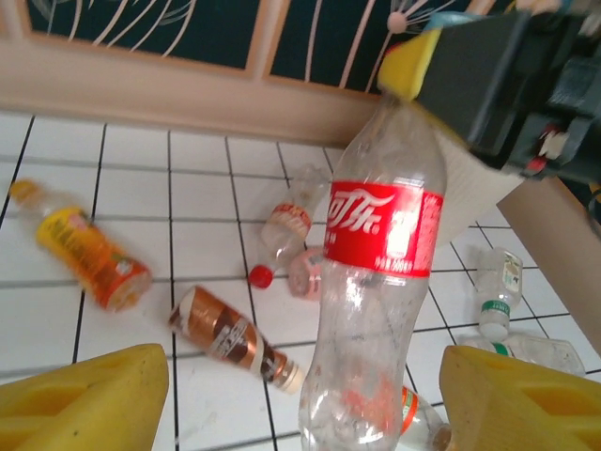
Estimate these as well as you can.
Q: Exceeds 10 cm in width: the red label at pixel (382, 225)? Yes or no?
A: No
